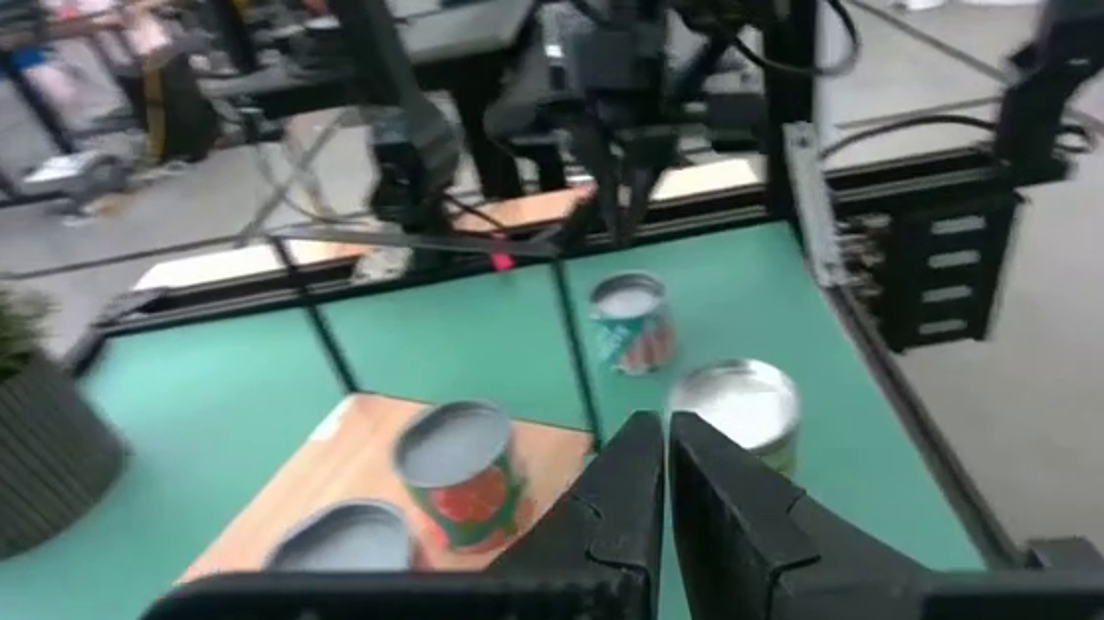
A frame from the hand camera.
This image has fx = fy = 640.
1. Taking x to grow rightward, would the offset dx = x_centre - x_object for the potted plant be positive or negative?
Positive
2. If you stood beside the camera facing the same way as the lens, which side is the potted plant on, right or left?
Left
